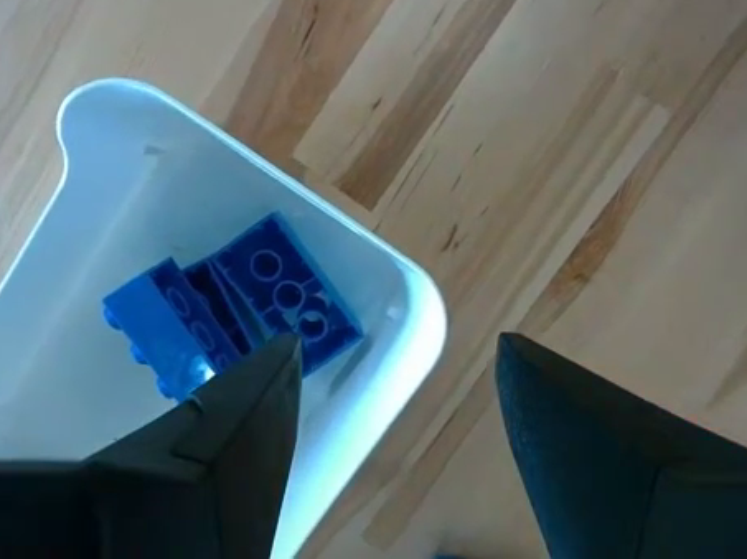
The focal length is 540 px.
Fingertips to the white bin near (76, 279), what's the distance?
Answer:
192 mm
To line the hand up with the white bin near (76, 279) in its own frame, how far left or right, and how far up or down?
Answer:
left: 139 mm; down: 32 mm
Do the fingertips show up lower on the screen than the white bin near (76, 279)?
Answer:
yes
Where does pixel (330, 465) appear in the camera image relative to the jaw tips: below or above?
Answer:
below
